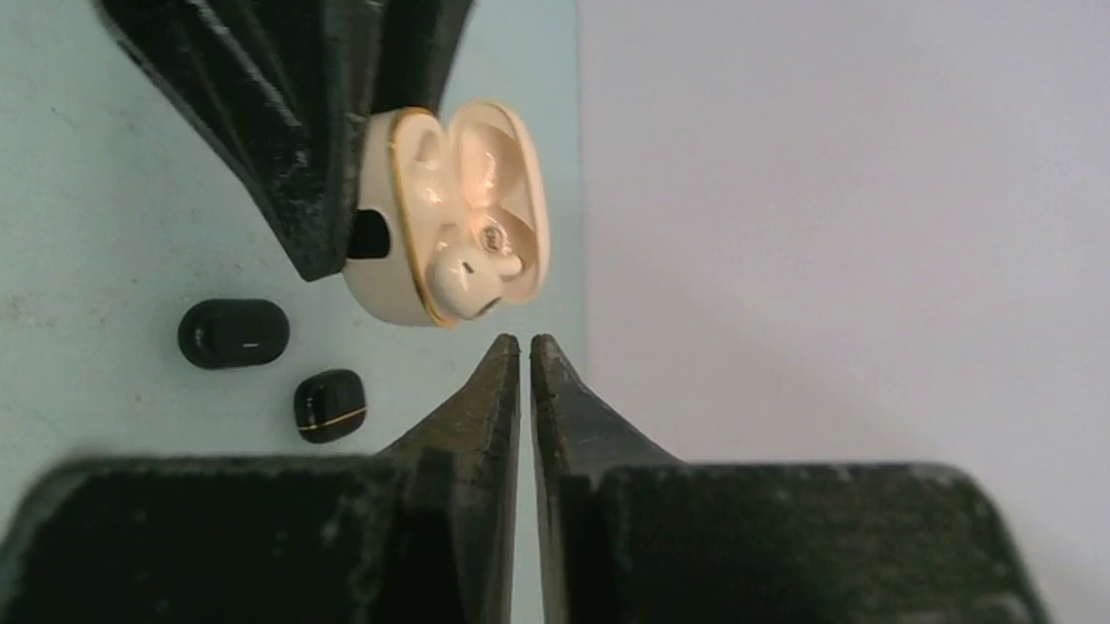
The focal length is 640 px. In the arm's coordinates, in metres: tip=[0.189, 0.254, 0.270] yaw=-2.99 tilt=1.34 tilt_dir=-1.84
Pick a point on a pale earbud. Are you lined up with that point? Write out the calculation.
Pale earbud: pixel (466, 282)
Where the gripper would land if it went straight down: (5, 376)
Gap right in the picture ~ -0.008 m, ignoring height (the point only appears right of the landing spot because of the viewpoint)
Gap up in the picture ~ 0.014 m
Picture right, in the arm's axes = (cos(yaw), sin(yaw)) = (cos(-2.99), sin(-2.99)) = (-0.989, -0.151)
Picture up, in the arm's axes = (-sin(yaw), cos(yaw)) = (0.151, -0.989)
Move = gap right * picture right + gap up * picture up = -0.008 * (-0.989, -0.151) + 0.014 * (0.151, -0.989) = (0.010, -0.013) m
Goal = tip + move = (0.189, 0.254) + (0.010, -0.013) = (0.199, 0.241) m
Distance to move = sqrt(0.010**2 + (-0.013)**2) = 0.016 m
Lined up (within 0.02 m)? 0.016 < 0.02, so yes
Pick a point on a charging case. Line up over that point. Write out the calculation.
Charging case: pixel (452, 193)
Where the gripper would land if it went straight down: (5, 376)
Gap right in the picture ~ -0.008 m, ignoring height (the point only appears right of the landing spot because of the viewpoint)
Gap up in the picture ~ 0.038 m
Picture right, in the arm's axes = (cos(yaw), sin(yaw)) = (cos(-2.99), sin(-2.99)) = (-0.989, -0.151)
Picture up, in the arm's axes = (-sin(yaw), cos(yaw)) = (0.151, -0.989)
Move = gap right * picture right + gap up * picture up = -0.008 * (-0.989, -0.151) + 0.038 * (0.151, -0.989) = (0.014, -0.036) m
Goal = tip + move = (0.189, 0.254) + (0.014, -0.036) = (0.203, 0.218) m
Distance to move = sqrt(0.014**2 + (-0.036)**2) = 0.039 m
Lined up before the move (within 0.02 m)? 0.039 >= 0.02, so no
